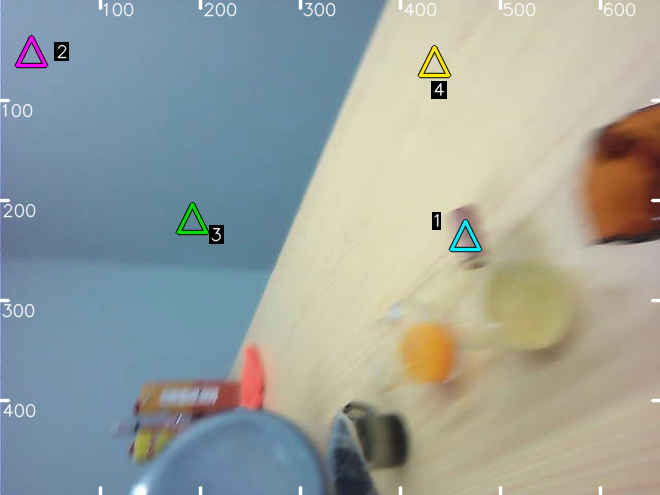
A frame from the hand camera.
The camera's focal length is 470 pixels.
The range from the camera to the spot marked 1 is 0.33 metres.
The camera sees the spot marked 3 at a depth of 2.40 metres.
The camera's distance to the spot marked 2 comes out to 1.54 metres.
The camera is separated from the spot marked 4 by 0.48 metres.
